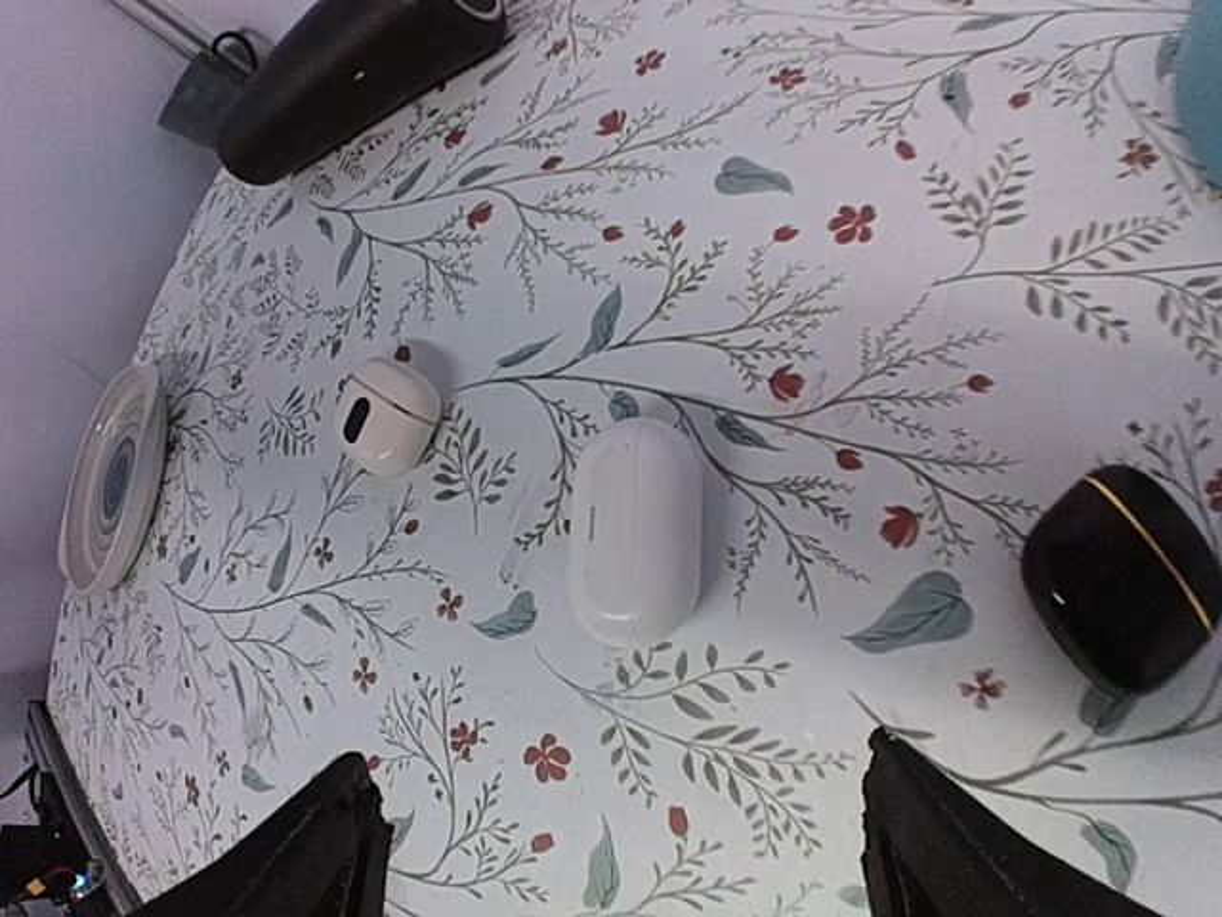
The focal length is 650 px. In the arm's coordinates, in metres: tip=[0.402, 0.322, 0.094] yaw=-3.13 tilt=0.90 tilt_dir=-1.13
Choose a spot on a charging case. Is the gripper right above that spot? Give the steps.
Charging case: at (634, 535)
Spot straight below the gripper: (768, 737)
Offset right in the image ≈ -0.027 m
Offset up in the image ≈ 0.057 m
Image right, in the arm's axes = (cos(yaw), sin(yaw)) = (cos(-3.13), sin(-3.13)) = (-1.000, -0.012)
Image up, in the arm's axes = (-sin(yaw), cos(yaw)) = (0.012, -1.000)
Move = offset right × image right + offset up × image up = -0.027 × (-1.000, -0.012) + 0.057 × (0.012, -1.000) = (0.028, -0.057) m
New position = tip + move = (0.402, 0.322) + (0.028, -0.057) = (0.430, 0.265) m
Length of the move = √(0.028² + (-0.057)²) = 0.064 m
Lined up (within 0.02 m)? 0.064 ≥ 0.02, so no
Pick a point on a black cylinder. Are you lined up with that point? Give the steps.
Black cylinder: at (358, 58)
Spot straight below the gripper: (768, 737)
Offset right in the image ≈ -0.167 m
Offset up in the image ≈ 0.333 m
Image right, in the arm's axes = (cos(yaw), sin(yaw)) = (cos(-3.13), sin(-3.13)) = (-1.000, -0.012)
Image up, in the arm's axes = (-sin(yaw), cos(yaw)) = (0.012, -1.000)
Move = offset right × image right + offset up × image up = -0.167 × (-1.000, -0.012) + 0.333 × (0.012, -1.000) = (0.171, -0.331) m
New position = tip + move = (0.402, 0.322) + (0.171, -0.331) = (0.573, -0.009) m
Length of the move = √(0.171² + (-0.331)²) = 0.373 m
Lined up (within 0.02 m)? 0.373 ≥ 0.02, so no
